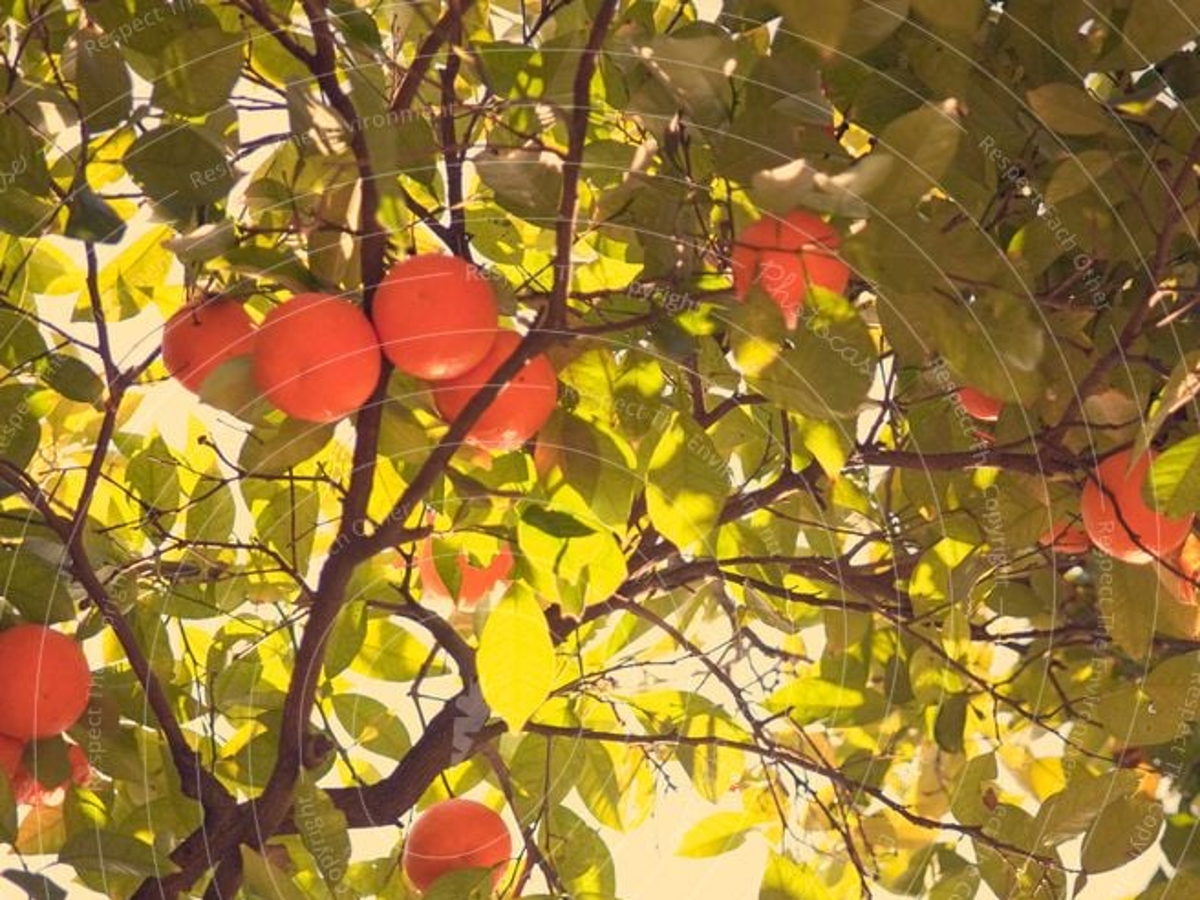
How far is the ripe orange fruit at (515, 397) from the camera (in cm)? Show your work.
Opposite edges: (466, 440), (551, 363)
Actual size ≈ 6.9 cm
Apparent size = √((551 - 466)² + (440 - 363)²) = 115 px
Focal length ≈ 6310 px
Depth = focal length × actual size / apparent size = 6310 × 6.9 / 115 = 378.6 cm
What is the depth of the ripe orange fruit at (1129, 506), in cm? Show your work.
Opposite edges: (1133, 450), (1133, 563)
Actual size ≈ 6.9 cm
Apparent size = 563 - 450 = 113 px
Depth = focal length × actual size / apparent size = 6310 × 6.9 / 113 = 385.3 cm
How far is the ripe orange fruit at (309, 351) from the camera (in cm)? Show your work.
Opposite edges: (317, 293), (317, 424)
Actual size ≈ 7.7 cm
Apparent size = 424 - 293 = 131 px
Depth = focal length × actual size / apparent size = 6310 × 7.7 / 131 = 370.9 cm
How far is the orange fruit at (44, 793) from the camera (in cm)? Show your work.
Opposite edges: (12, 786), (89, 765)
Actual size ≈ 4.8 cm
Apparent size = √((89 - 12)² + (786 - 765)²) = 80 px
Depth = focal length × actual size / apparent size = 6310 × 4.8 / 80 = 378.6 cm
